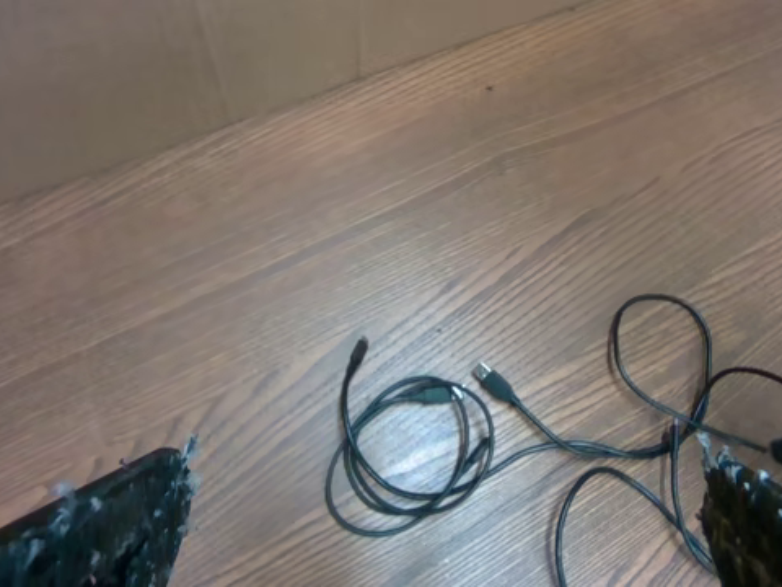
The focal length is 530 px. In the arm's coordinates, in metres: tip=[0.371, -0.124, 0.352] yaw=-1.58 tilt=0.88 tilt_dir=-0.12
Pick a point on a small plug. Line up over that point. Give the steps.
Small plug: pixel (492, 382)
Where the gripper would land: (386, 517)
Error right in the picture ≈ 0.087 m
Error up in the picture ≈ 0.112 m
Picture right, in the arm's axes = (cos(yaw), sin(yaw)) = (cos(-1.58), sin(-1.58)) = (-0.009, -1.000)
Picture up, in the arm's axes = (-sin(yaw), cos(yaw)) = (1.000, -0.009)
Move = error right × picture right + error up × picture up = 0.087 × (-0.009, -1.000) + 0.112 × (1.000, -0.009) = (0.111, -0.088) m
New position = tip + move = (0.371, -0.124) + (0.111, -0.088) = (0.482, -0.212) m
Distance to move = √(0.111² + (-0.088)²) = 0.142 m
Lined up before the move (within 0.02 m)? 0.142 ≥ 0.02, so no
